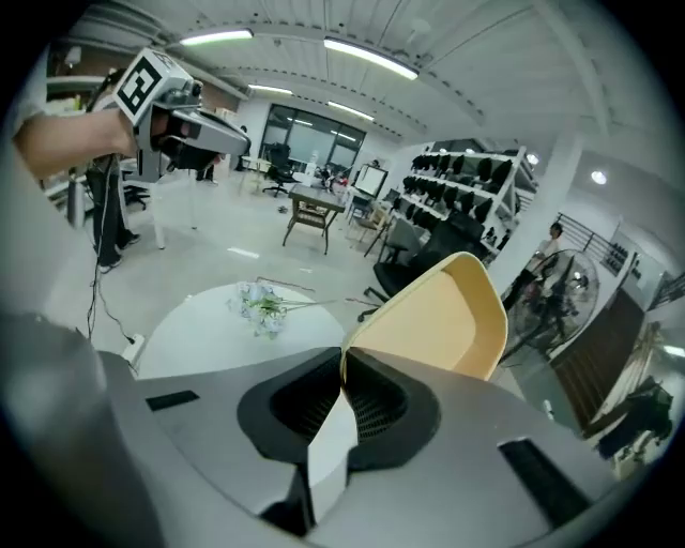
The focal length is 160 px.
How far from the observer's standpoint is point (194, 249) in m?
1.37

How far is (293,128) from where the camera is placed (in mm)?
4202

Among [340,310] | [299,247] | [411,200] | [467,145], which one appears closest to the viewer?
[340,310]

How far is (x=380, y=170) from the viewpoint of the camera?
2.25 m

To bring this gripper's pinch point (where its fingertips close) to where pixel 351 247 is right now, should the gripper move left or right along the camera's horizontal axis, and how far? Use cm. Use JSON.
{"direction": "right", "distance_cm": 13.6}

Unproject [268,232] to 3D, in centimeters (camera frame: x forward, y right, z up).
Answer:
(210.6, -104.9, 53.9)

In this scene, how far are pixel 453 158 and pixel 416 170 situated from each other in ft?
3.14

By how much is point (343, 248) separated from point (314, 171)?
4.13 metres

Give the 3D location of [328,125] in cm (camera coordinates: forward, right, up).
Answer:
(411.1, -49.2, 462.4)

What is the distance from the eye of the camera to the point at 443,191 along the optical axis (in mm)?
1757

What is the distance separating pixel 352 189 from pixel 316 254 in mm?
1545

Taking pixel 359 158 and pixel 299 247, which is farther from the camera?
pixel 359 158

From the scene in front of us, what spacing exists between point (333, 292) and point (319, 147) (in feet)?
17.20

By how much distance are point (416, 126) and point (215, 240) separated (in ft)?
15.42

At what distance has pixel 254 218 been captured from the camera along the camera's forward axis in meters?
2.28

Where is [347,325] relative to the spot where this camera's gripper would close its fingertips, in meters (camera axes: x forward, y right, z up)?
(1.258, 0.039, -0.419)

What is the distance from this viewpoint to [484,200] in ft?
4.10

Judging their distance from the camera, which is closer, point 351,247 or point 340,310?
point 340,310

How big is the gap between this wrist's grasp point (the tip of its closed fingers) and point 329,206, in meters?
1.73

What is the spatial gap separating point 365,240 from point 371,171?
1238mm

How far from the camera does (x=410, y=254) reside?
156.5cm

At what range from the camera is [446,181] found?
1728 millimetres

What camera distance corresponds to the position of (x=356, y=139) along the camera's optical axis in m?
4.33

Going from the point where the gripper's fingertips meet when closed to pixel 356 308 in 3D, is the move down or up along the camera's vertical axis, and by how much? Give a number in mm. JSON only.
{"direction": "down", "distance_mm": 315}

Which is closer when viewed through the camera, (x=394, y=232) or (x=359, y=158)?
(x=394, y=232)

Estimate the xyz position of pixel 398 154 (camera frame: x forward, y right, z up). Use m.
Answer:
(4.454, 1.787, 3.795)

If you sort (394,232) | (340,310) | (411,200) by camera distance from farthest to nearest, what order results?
(411,200) → (394,232) → (340,310)
